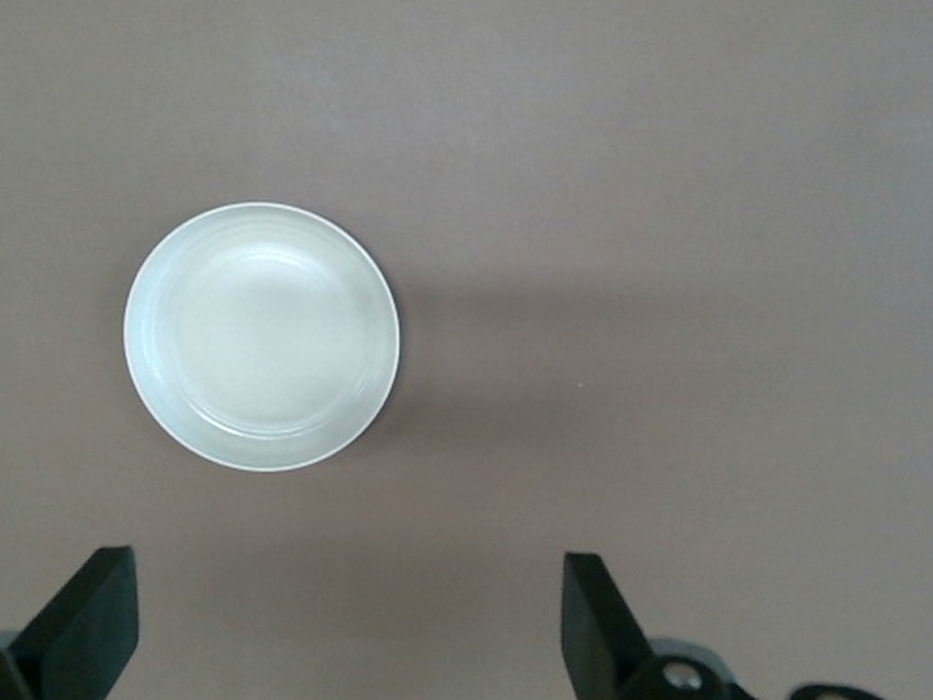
Question: Hey, how wide's the beige plate?
(1) 20.0 centimetres (2) 11.7 centimetres
Answer: 1

Question: camera to the beige plate distance pls
(1) 92.5 centimetres (2) 32.0 centimetres (3) 54.4 centimetres
Answer: 3

